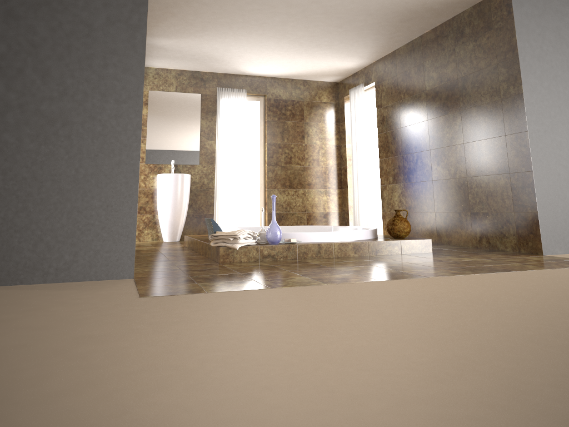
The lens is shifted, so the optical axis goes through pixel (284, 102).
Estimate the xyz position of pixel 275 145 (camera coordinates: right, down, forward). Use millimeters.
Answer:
(-144, 666, 7547)

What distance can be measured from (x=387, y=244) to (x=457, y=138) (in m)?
1.59

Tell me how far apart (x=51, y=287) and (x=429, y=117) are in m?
4.36

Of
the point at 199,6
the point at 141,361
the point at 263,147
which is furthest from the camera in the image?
the point at 263,147

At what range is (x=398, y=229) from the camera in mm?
4509

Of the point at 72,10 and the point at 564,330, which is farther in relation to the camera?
the point at 72,10

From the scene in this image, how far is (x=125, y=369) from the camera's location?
4.23ft

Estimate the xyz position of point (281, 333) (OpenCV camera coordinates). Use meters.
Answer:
(-0.01, 0.79, 1.64)

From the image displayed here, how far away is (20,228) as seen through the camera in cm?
286

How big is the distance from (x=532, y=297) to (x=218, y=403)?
175 cm

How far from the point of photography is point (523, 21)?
459 centimetres

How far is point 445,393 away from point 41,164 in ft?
8.74

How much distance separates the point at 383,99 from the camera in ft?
22.1

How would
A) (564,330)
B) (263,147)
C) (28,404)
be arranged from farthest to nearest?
1. (263,147)
2. (564,330)
3. (28,404)

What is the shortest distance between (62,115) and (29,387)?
84.9 inches

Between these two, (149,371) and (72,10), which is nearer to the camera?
(149,371)

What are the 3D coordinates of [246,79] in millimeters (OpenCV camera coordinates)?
(-595, -377, 7620)

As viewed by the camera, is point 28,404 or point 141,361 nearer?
point 28,404

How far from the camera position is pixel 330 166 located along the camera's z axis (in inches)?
306

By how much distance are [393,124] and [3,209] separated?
15.7 feet

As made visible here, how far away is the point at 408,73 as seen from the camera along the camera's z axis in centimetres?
618

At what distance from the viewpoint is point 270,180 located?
24.3 ft

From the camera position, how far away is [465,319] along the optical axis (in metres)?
1.81
